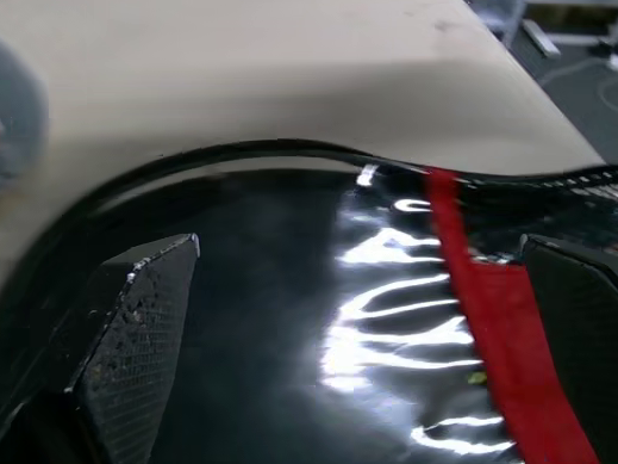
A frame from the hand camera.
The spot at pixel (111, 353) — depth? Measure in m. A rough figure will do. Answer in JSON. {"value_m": 0.06}
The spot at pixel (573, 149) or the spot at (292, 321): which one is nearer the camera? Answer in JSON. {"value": "spot at (292, 321)"}
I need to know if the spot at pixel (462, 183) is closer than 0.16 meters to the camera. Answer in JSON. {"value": false}
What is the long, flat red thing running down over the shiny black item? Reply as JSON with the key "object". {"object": "red strip"}
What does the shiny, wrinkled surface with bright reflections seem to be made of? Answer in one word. Plastic
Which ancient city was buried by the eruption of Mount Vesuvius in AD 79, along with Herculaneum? Pompeii was buried by the eruption of Mount Vesuvius in AD 79.
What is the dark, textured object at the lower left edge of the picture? It is one of the gripper's fingers.
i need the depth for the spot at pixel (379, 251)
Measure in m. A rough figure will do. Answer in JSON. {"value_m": 0.18}
